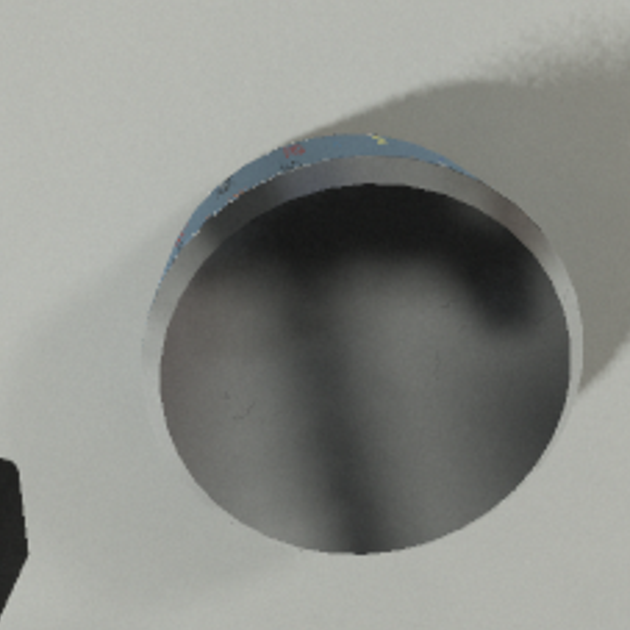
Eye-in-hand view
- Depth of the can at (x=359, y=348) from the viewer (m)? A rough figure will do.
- 0.13 metres
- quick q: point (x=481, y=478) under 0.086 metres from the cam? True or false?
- False
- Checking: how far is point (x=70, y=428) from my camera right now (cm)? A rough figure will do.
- 17 centimetres
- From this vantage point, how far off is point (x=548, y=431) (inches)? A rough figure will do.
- 6 inches
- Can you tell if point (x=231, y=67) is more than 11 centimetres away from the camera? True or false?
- True
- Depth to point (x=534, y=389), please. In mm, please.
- 139 millimetres
